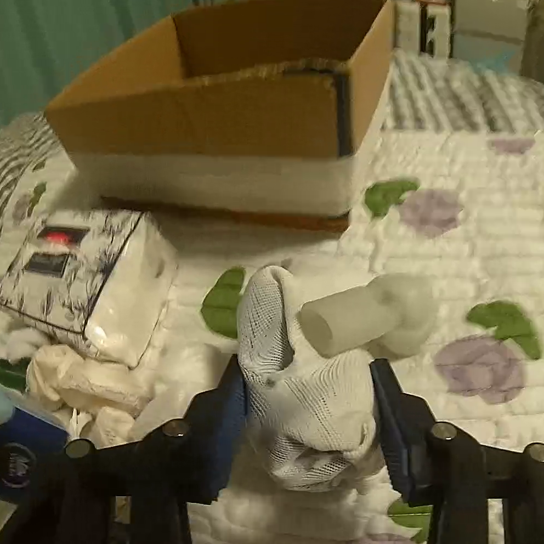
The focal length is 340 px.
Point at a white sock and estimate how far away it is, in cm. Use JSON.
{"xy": [311, 406], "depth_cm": 8.9}
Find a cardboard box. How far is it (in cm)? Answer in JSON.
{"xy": [242, 106], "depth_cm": 13.5}
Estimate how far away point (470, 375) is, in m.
0.147
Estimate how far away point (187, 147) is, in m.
0.161
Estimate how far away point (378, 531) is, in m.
0.112
